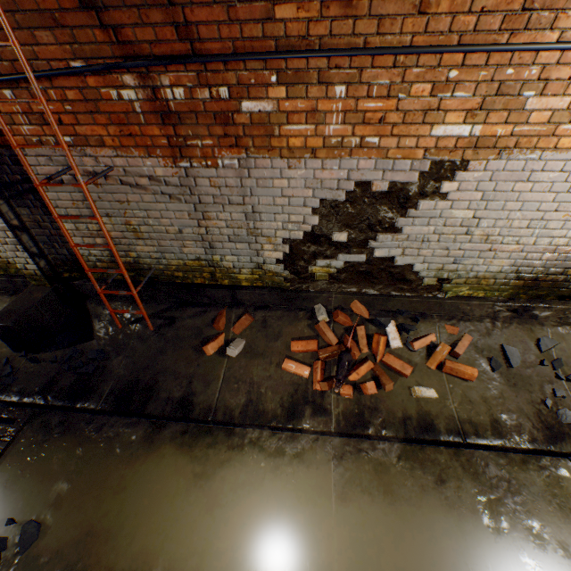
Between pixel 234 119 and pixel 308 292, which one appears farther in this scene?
pixel 308 292

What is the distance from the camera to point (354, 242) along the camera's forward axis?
10.2 ft

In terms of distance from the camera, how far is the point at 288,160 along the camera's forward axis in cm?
262

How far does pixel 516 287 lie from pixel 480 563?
2.65 meters

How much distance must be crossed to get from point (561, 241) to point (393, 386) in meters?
2.25

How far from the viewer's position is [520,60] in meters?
1.98

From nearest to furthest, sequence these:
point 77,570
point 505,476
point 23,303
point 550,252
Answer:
point 77,570, point 505,476, point 550,252, point 23,303

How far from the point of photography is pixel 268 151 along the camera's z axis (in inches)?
102

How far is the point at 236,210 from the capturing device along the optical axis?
118 inches

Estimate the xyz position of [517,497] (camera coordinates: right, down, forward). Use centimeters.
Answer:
(203, 186, 250)

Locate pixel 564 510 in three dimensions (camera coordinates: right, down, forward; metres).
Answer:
(2.37, 1.91, 2.42)

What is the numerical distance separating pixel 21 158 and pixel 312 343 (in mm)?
3202

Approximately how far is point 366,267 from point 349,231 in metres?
0.52

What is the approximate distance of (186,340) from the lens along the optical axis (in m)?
3.57

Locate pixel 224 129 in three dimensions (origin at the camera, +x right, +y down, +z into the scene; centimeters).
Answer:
(-53, -136, 249)

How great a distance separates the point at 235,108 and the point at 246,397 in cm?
279

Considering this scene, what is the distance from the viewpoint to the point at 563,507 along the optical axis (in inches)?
96.1

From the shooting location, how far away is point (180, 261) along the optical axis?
354 cm

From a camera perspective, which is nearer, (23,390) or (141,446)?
(141,446)

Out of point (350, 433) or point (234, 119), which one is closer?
point (234, 119)

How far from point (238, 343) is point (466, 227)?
2.77 metres

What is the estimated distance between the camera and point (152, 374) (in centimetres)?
334

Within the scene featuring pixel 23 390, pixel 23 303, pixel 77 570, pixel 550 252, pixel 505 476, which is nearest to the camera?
pixel 77 570
